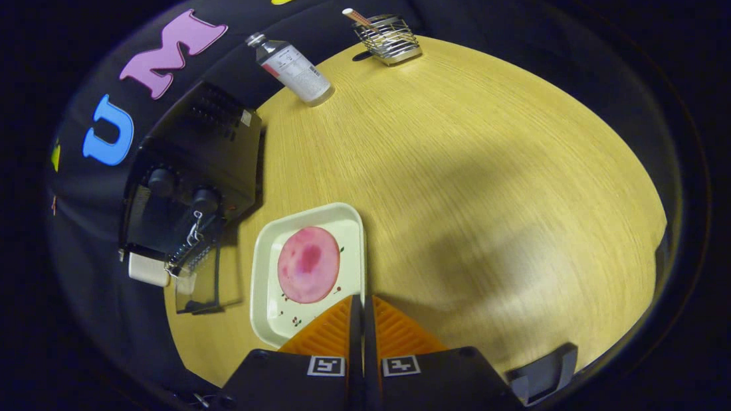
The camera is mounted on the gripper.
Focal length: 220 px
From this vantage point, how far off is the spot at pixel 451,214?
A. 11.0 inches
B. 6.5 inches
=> B
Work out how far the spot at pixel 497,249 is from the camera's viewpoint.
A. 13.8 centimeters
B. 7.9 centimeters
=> A
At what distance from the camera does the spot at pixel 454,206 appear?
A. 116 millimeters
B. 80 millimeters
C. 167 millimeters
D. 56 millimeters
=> C
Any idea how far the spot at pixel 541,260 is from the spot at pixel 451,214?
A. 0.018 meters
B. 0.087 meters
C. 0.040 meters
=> B
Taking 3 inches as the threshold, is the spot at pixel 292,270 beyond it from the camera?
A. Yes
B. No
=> A
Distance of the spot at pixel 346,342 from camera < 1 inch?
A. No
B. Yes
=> A
